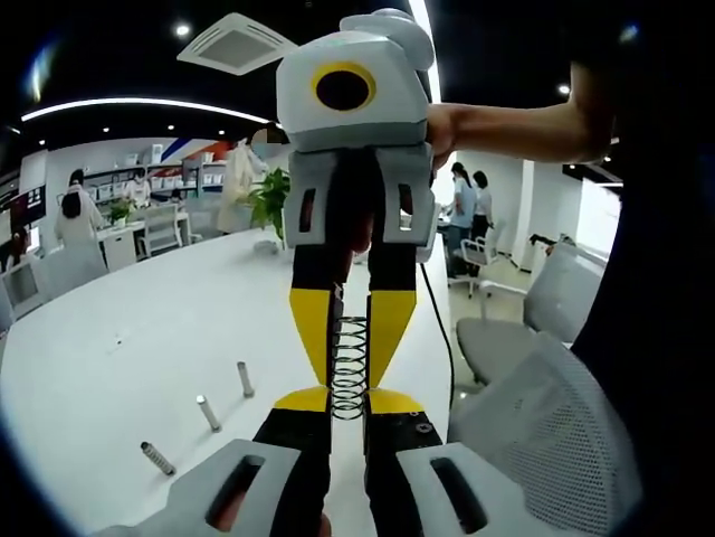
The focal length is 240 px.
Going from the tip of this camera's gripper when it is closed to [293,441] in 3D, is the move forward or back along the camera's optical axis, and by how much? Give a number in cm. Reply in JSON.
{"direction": "back", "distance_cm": 5.5}

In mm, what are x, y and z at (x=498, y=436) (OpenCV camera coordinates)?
(177, 189, 195)

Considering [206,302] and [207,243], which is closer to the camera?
[206,302]

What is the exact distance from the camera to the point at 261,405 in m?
0.27

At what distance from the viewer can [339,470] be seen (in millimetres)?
192

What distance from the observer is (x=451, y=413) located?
0.27 m

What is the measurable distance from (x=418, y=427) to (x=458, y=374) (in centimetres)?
155.5

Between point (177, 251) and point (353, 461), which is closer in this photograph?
point (353, 461)

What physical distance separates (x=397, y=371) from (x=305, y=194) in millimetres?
317

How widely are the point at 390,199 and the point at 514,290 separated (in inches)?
49.16

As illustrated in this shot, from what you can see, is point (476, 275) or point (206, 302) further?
point (476, 275)

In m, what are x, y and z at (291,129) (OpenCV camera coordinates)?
(-0.032, -0.078, 0.103)

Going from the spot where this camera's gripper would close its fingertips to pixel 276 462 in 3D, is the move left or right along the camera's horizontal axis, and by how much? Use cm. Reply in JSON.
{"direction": "left", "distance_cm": 2.4}

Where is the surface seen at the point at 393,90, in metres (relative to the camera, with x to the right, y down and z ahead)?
(0.019, -0.086, 0.081)

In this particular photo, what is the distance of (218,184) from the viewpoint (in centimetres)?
446.6

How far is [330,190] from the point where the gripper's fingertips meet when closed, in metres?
0.11

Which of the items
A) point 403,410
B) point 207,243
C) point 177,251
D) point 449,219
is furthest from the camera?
point 449,219

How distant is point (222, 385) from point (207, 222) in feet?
8.45

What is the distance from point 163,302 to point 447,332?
2.285ft

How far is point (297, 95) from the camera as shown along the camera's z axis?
0.08 m

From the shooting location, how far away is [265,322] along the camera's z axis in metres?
0.46

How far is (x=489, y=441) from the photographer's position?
0.20 m

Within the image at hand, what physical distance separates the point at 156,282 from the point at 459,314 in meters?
2.47

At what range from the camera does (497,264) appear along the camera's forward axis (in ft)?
13.26

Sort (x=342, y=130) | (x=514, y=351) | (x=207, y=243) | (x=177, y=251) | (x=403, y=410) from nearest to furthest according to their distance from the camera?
(x=403, y=410), (x=342, y=130), (x=514, y=351), (x=177, y=251), (x=207, y=243)

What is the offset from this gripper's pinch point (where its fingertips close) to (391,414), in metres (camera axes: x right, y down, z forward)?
(0.012, -0.007, -0.037)

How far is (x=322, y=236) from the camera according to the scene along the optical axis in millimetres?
114
